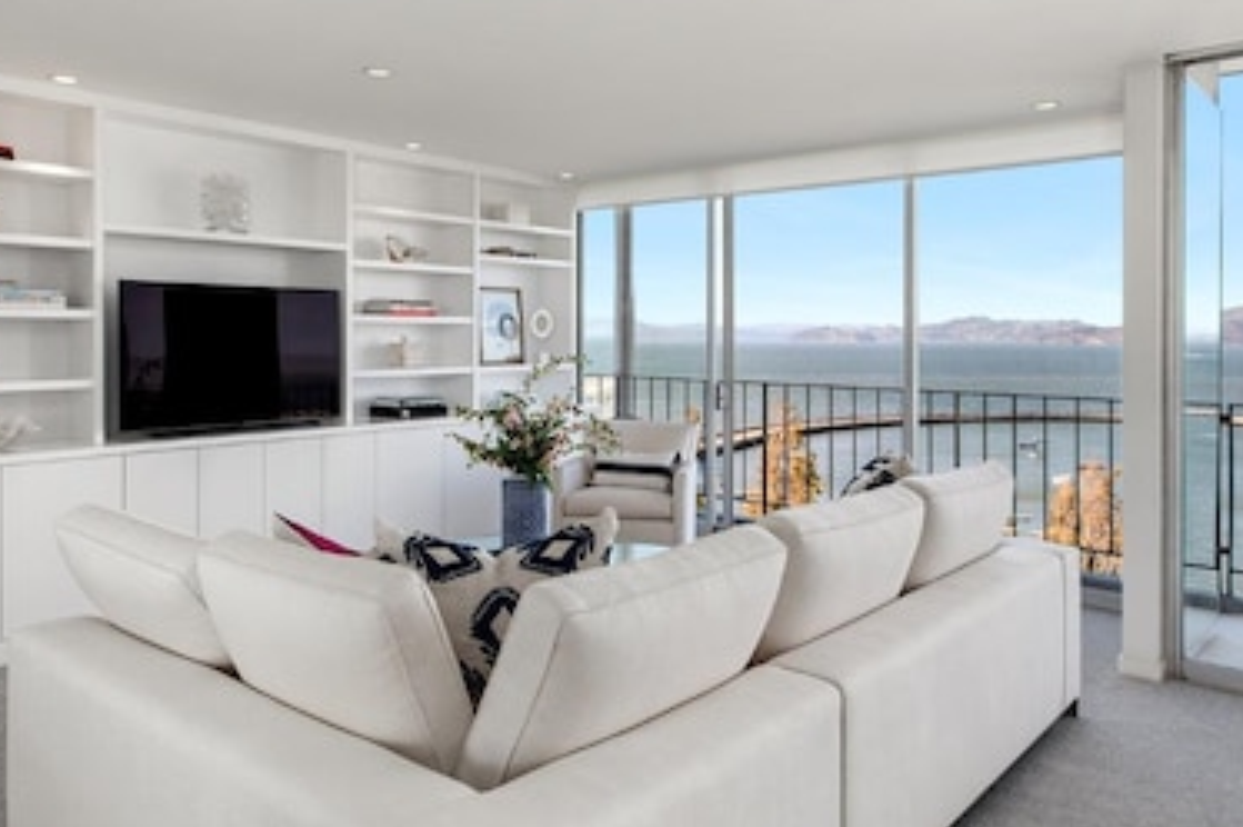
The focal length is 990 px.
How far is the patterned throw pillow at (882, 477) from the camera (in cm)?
314.1
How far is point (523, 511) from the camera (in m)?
4.336
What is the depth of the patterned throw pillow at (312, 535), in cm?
217.5
